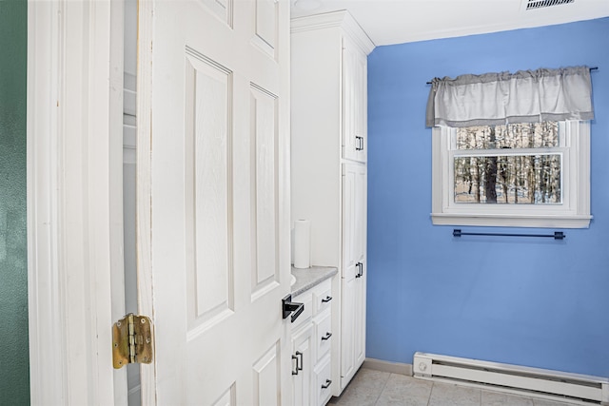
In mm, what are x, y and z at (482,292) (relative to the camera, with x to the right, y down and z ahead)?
(1231, 617, 3031)

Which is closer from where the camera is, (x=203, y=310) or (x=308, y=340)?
(x=203, y=310)

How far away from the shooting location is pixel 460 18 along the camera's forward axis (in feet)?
9.18

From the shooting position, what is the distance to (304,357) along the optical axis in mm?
2242

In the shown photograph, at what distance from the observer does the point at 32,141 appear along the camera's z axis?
2.67 feet

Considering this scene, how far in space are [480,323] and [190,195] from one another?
2687 mm

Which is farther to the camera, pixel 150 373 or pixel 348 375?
pixel 348 375

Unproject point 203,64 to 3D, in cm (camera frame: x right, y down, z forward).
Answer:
(-23, -32, 100)

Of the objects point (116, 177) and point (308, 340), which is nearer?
point (116, 177)

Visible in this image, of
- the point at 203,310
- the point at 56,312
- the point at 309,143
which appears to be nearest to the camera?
the point at 56,312

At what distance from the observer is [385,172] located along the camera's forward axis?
10.6ft

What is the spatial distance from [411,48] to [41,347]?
3.00 m

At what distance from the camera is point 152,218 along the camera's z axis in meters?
0.83

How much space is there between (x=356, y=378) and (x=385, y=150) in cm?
165

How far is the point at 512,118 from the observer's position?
2.90 m

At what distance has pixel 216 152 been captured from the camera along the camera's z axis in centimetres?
106

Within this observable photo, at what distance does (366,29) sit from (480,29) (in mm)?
764

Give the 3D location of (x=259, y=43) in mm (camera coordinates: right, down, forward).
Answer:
(-136, -481, 1321)

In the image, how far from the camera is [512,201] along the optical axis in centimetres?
300

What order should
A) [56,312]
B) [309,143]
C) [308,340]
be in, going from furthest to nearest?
[309,143] → [308,340] → [56,312]

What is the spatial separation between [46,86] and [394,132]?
2.69 metres

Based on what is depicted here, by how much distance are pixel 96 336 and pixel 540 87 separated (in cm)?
295

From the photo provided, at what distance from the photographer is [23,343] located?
0.89m
